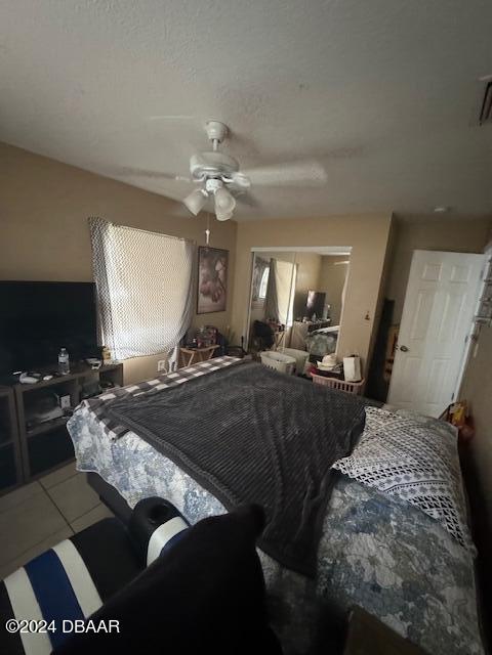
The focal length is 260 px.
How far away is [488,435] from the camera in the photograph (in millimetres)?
1478

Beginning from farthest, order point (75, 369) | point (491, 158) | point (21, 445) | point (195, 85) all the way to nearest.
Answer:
point (75, 369), point (21, 445), point (491, 158), point (195, 85)

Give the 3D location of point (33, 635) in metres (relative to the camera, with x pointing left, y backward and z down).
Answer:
(0.61, -0.73, 0.88)

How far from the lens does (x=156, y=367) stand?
3172mm

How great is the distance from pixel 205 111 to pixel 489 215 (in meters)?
2.95

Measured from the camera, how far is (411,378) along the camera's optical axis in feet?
10.00

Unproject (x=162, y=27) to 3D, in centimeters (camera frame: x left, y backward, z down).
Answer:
(28, -87, -103)

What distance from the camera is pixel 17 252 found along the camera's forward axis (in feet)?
6.40

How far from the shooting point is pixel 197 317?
3.58 metres

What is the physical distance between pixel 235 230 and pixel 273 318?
1.47 metres

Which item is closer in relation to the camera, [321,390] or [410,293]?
[321,390]

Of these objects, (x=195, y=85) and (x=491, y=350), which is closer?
(x=195, y=85)

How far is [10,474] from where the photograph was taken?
179 centimetres

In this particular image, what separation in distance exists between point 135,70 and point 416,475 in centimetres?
207

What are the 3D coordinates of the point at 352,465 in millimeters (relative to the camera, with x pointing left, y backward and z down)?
(-500, -1205, 650)

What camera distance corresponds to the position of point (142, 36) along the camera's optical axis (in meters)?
0.91

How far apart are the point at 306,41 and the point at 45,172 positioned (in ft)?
6.95

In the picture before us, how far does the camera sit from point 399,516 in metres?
1.00

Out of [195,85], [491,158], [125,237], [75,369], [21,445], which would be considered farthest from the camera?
[125,237]

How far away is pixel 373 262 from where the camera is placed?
112 inches

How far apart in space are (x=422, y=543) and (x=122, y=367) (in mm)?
2428

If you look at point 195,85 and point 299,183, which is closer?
point 195,85

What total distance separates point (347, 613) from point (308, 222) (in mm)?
3383
